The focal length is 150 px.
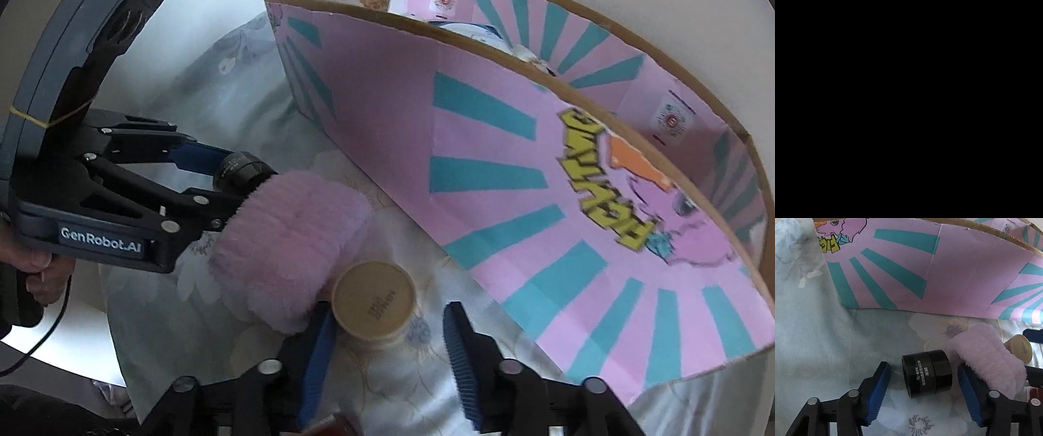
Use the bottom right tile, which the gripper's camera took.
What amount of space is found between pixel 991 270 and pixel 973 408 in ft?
0.346

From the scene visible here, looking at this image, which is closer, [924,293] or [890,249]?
[890,249]

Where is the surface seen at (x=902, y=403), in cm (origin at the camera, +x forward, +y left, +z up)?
(11.3, 0.7, -6.4)

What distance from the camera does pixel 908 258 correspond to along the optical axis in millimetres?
100

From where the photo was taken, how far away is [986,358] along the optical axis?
0.096 meters

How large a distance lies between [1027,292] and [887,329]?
0.154 metres

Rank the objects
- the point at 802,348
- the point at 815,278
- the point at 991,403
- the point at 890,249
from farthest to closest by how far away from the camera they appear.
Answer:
1. the point at 815,278
2. the point at 802,348
3. the point at 890,249
4. the point at 991,403

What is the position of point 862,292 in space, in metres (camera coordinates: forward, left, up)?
(0.131, 0.043, 0.032)

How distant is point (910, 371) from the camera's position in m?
0.099

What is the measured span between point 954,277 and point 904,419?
0.413 feet

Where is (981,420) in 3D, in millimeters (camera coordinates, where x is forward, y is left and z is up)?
(58, -36, -48)

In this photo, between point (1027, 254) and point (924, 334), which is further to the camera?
point (924, 334)

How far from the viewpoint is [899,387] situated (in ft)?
0.392

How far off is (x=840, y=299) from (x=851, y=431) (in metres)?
0.138

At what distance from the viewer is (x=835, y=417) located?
0.220 feet

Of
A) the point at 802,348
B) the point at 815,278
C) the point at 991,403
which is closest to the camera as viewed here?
the point at 991,403

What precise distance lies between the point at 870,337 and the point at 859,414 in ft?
0.266

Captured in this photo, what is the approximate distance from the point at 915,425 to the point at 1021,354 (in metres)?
0.119

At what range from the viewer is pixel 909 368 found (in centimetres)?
10.0

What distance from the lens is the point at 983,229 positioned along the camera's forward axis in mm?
73

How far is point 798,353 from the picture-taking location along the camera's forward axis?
0.399 feet

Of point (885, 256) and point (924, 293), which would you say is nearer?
point (885, 256)

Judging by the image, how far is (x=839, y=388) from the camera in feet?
0.375
